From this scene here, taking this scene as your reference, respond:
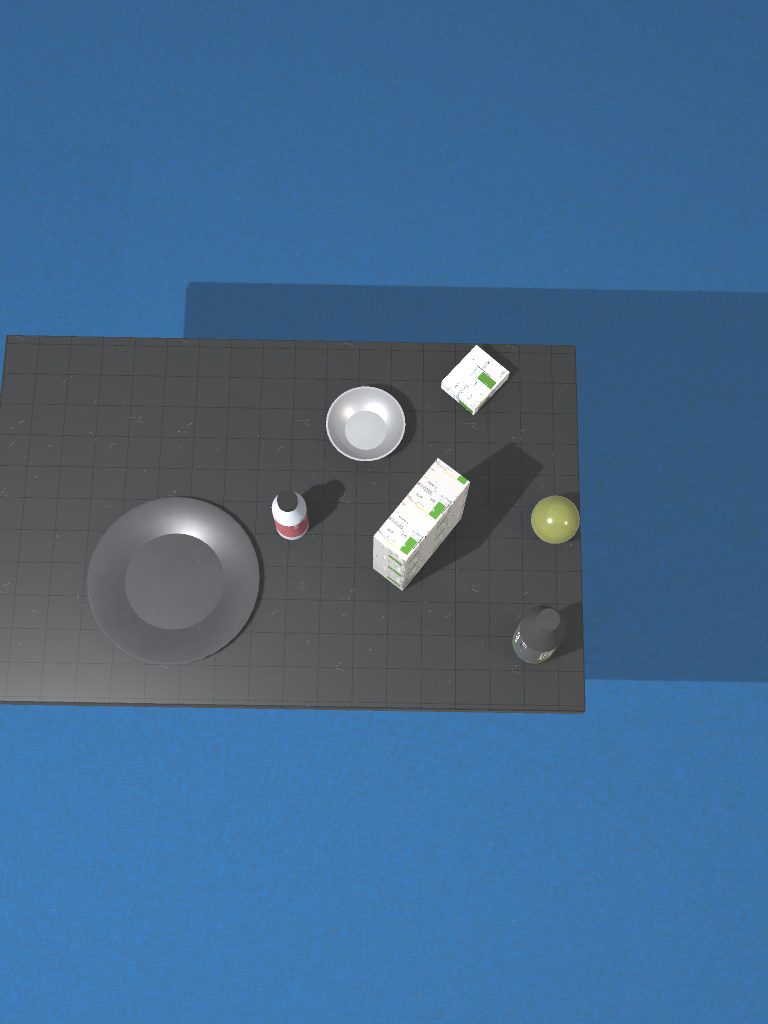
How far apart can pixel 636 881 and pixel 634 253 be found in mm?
1475

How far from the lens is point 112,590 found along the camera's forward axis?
6.560 ft

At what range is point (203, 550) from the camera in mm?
2024

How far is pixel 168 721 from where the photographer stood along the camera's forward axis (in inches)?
113.64

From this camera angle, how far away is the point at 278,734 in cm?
288.1

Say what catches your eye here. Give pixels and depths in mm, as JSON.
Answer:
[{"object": "box", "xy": [419, 524], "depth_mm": 1847}]

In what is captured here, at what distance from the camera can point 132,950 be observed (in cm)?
275.4

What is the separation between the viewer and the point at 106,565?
200.8 centimetres

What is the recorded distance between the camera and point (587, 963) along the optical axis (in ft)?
9.041

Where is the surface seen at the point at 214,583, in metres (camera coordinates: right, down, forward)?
(-0.258, 0.109, 2.010)

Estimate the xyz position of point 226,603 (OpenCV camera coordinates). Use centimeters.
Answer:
(-23.9, 13.9, 199.8)

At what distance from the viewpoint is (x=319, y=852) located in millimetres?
2813

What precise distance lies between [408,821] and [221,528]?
1073 millimetres

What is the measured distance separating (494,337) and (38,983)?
5.753 feet

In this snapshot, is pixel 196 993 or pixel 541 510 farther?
pixel 196 993

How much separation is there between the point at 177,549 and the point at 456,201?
5.102 ft

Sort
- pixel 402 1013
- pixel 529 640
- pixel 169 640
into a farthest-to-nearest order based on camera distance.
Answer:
pixel 402 1013, pixel 169 640, pixel 529 640

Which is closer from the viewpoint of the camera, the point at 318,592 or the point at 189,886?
the point at 318,592
